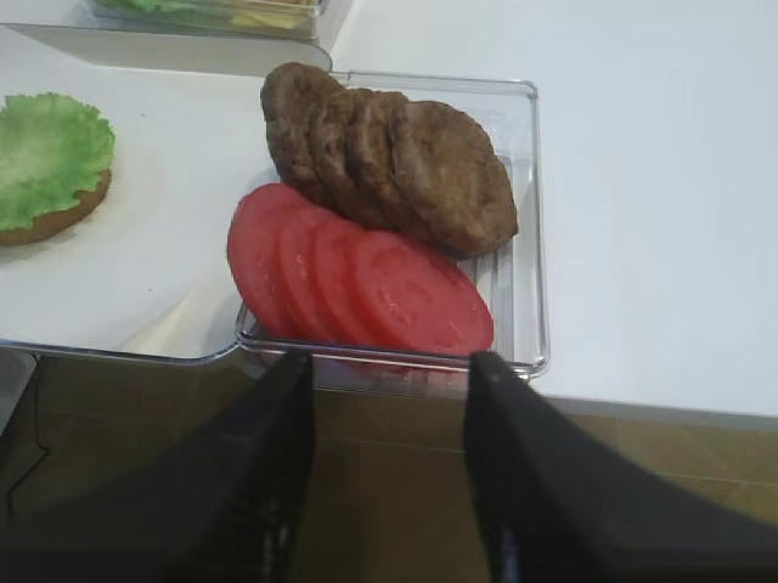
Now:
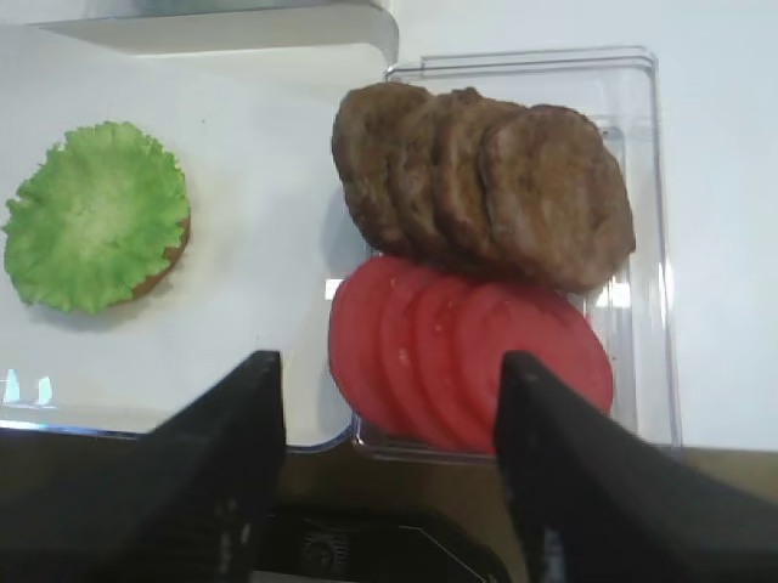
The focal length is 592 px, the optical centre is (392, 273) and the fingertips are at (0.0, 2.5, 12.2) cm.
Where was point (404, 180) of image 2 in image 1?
[322, 129]
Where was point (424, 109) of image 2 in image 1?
[347, 91]
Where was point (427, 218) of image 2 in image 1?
[338, 162]
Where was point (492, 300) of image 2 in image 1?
[389, 243]
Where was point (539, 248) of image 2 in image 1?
[434, 191]
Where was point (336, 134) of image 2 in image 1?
[267, 84]
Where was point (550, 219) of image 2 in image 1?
[445, 179]
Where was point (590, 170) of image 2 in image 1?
[481, 163]
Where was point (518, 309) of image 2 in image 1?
[412, 257]
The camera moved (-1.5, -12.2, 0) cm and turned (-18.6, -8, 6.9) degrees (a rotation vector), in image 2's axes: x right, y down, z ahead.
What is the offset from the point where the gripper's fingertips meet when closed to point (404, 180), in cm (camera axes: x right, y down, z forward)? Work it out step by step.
Same point in image 1: (322, 129)
Lens distortion: small
With the camera's turn undone = (322, 129) rotated by (18.6, 8, -6.9) degrees = (370, -92)
Disparity in y = -92 - 180 = -272 px
Pixels from centre = -92 - 273 = -365 px
Depth = (focal length · move down - pixels from centre · move ahead) / disparity = (592 · (-12.2) - (-365) · 0) / (-272) = (-7222.4 - 0) / (-272) = -7222.4 / (-272) = 26.6 cm
Right of the camera = (x - centre x) · depth / focal length = (404 - 392) · 26.6 / 592 = 0.5 cm
Down from the camera = (y - centre y) · depth / focal length = (180 - 273) · 26.6 / 592 = -4.2 cm
Offset = (right, down, depth) - fingertips = (0.5, -4.2, 26.6) - (0.0, 2.5, 12.2) = (0.5, -6.7, 14.4) cm
If I closed now, would that point be between the fingertips? no
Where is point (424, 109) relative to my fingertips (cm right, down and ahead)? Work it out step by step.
Same point in image 1: (347, 91)
Lens distortion: small
With the camera's turn undone = (347, 91) rotated by (18.6, 8, -6.9) degrees = (392, -147)
Disparity in y = -147 - 109 = -256 px
Pixels from centre = -147 - 273 = -420 px
Depth = (focal length · move down - pixels from centre · move ahead) / disparity = (592 · (-12.2) - (-420) · 0) / (-256) = (-7222.4 - 0) / (-256) = -7222.4 / (-256) = 28.2 cm
Right of the camera = (x - centre x) · depth / focal length = (424 - 392) · 28.2 / 592 = 1.5 cm
Down from the camera = (y - centre y) · depth / focal length = (109 - 273) · 28.2 / 592 = -7.8 cm
Offset = (right, down, depth) - fingertips = (1.5, -7.8, 28.2) - (0.0, 2.5, 12.2) = (1.5, -10.3, 16.0) cm
If I closed now, would that point be between the fingertips? no
